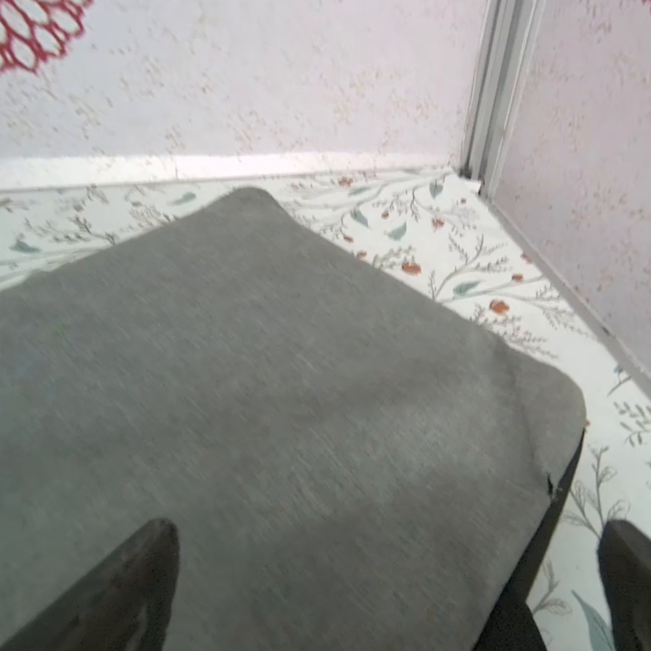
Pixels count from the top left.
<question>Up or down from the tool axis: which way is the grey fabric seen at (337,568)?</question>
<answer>down</answer>
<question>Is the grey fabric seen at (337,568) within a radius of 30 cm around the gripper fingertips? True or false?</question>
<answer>true</answer>
